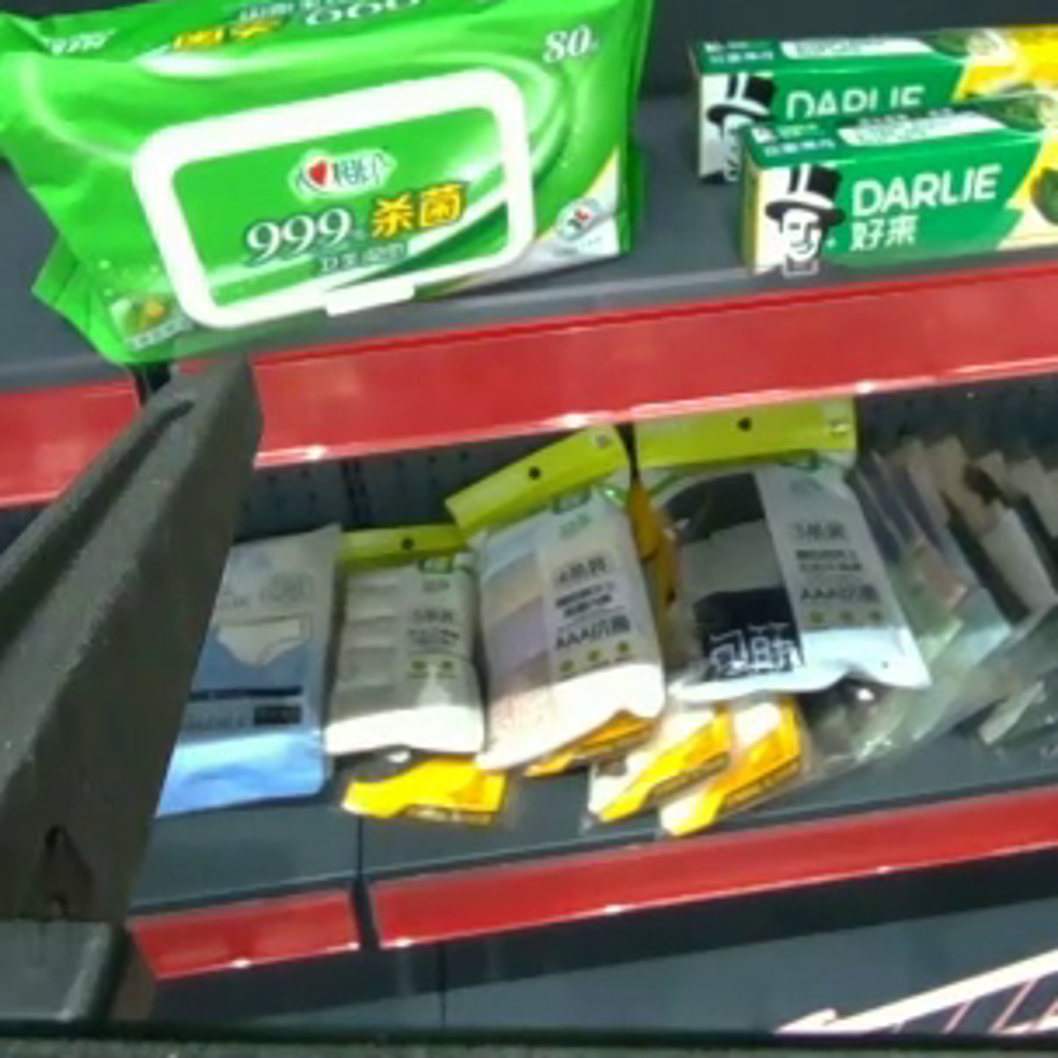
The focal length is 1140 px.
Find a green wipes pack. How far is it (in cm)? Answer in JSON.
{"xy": [321, 140], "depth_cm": 34.0}
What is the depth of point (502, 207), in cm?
38.3
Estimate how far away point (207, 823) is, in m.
0.720
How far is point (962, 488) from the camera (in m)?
0.927
